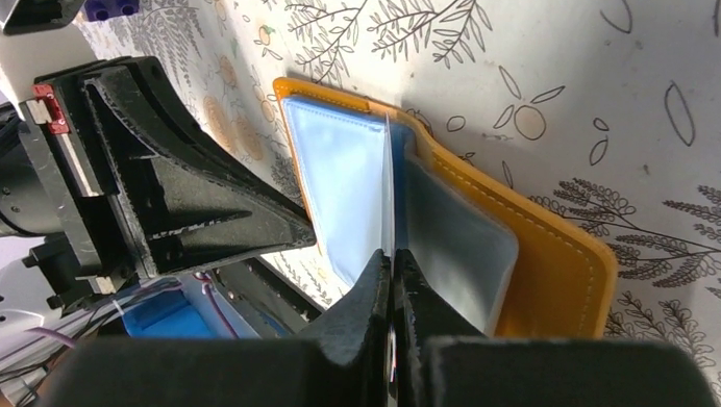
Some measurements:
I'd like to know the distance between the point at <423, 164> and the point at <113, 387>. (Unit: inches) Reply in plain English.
Taking depth into account, the point at <423, 164> and the point at <113, 387> are 4.7 inches apart.

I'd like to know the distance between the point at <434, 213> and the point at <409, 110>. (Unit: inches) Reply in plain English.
Taking depth into account, the point at <434, 213> and the point at <409, 110> are 1.4 inches apart.

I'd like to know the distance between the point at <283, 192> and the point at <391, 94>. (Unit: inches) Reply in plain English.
Taking depth into account, the point at <283, 192> and the point at <391, 94> are 5.1 inches apart.

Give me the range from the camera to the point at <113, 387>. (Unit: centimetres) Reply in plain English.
The distance from the camera to the point at <113, 387> is 3.3 centimetres.

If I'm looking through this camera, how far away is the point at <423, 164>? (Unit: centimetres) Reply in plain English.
The range from the camera to the point at <423, 164> is 14.4 centimetres.

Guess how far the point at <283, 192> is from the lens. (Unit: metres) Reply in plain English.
In this image, the depth of the point at <283, 192> is roughly 0.264 metres.

